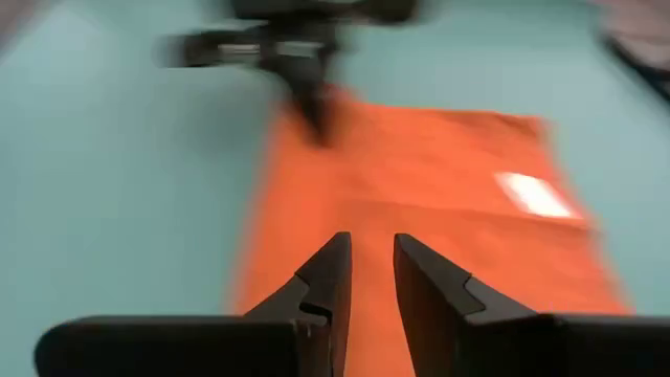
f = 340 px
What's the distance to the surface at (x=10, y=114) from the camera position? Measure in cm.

about 25.3 cm

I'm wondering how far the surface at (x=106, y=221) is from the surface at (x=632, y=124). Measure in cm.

about 56.4 cm

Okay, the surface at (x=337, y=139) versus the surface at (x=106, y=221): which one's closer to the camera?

the surface at (x=106, y=221)

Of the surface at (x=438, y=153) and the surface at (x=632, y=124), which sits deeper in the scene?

the surface at (x=632, y=124)

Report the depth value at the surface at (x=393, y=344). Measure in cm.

about 20.5 cm

